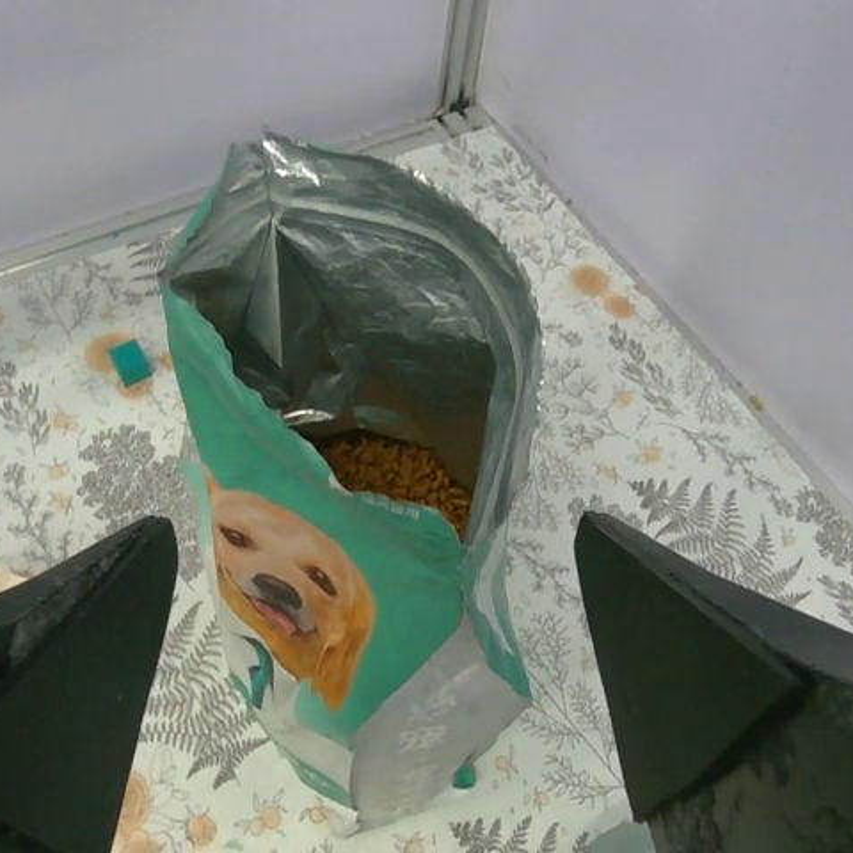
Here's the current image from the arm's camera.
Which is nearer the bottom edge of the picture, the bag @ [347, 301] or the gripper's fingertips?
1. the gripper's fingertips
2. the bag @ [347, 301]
1
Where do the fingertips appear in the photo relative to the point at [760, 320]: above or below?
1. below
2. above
1
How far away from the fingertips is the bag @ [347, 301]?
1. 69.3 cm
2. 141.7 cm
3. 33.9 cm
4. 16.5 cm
4
